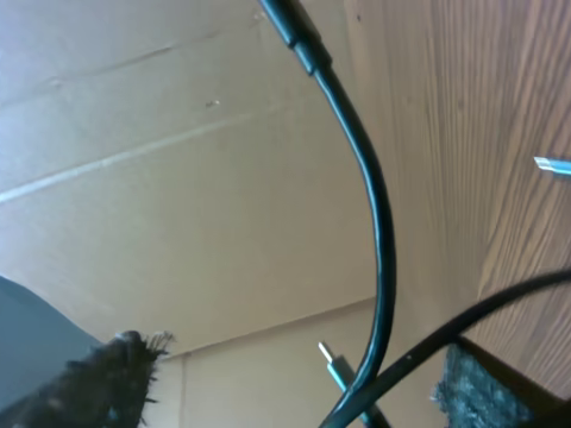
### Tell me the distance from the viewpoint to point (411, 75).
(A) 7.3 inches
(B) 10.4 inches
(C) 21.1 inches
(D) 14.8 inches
D

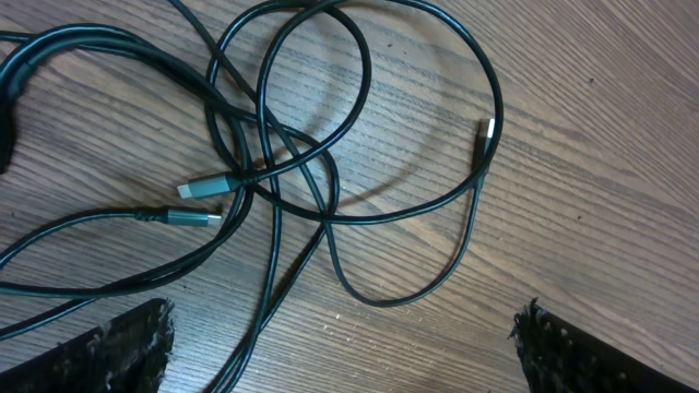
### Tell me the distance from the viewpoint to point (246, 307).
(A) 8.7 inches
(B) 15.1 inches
A

